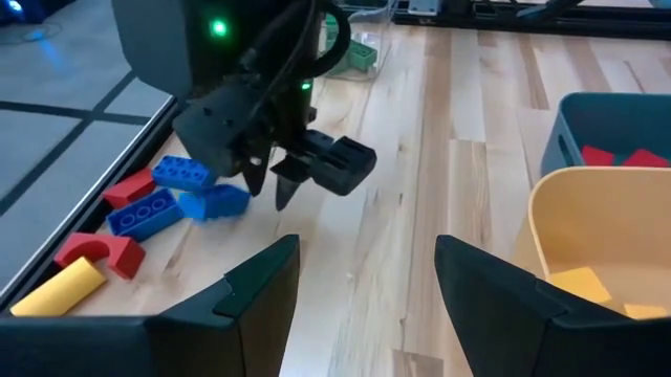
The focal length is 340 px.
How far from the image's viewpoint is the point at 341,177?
0.817ft

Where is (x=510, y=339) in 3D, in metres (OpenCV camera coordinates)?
(0.035, 0.030, 0.068)

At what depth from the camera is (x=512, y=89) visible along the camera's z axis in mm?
480

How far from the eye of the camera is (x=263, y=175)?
13.28 inches

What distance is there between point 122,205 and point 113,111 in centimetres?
185.3

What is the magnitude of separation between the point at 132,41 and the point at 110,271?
239 mm

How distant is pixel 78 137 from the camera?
67.74 inches

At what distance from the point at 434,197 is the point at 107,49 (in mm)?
2732

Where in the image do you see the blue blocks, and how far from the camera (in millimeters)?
[169, 197], 356 millimeters

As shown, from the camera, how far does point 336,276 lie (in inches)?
12.23

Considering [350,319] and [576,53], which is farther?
[576,53]

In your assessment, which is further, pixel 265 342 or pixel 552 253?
pixel 552 253

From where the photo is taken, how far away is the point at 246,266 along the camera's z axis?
0.080 metres

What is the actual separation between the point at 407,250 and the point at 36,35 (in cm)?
332.8

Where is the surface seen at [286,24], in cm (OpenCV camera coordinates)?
(-3.3, -10.7, 21.6)

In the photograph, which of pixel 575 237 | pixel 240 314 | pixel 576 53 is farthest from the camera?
pixel 576 53

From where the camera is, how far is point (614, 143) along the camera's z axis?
1.224 ft

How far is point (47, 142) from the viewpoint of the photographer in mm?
1707
